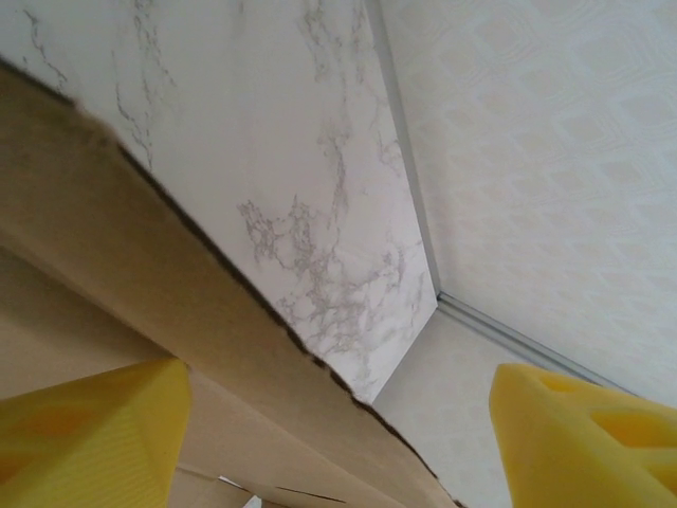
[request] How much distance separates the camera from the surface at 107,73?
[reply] 0.191 m
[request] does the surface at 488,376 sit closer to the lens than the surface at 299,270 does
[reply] No
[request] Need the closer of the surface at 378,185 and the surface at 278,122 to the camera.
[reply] The surface at 278,122
